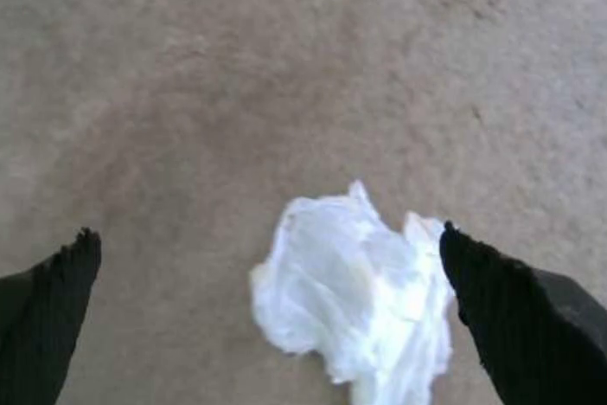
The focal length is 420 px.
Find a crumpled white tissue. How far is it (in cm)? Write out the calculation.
Position in the image: (354, 303)
Opposite edges: (273, 345), (449, 310)
Apparent size = √((449 − 273)² + (345 − 310)²) = 179 px
Real size ≈ 8.3 cm
Distance = focal length × real size / apparent size = 420 × 8.3 / 179 = 19.5 cm
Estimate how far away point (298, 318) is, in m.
0.205
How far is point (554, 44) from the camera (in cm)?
24.3
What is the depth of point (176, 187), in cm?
23.5
